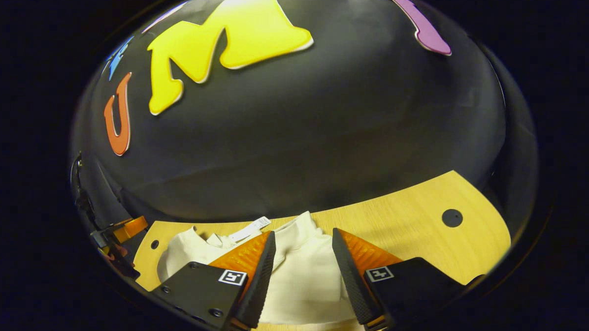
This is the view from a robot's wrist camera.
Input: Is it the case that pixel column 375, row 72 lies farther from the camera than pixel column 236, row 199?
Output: no
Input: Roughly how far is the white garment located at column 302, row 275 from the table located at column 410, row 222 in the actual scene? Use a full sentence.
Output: As the crow flies, the white garment located at column 302, row 275 to the table located at column 410, row 222 is 232 millimeters.
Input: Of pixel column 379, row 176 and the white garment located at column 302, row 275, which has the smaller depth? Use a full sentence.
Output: Of pixel column 379, row 176 and the white garment located at column 302, row 275, the camera is closer to the white garment located at column 302, row 275.
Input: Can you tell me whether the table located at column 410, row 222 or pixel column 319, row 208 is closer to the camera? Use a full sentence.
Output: Between the table located at column 410, row 222 and pixel column 319, row 208, the lens is nearest to the table located at column 410, row 222.
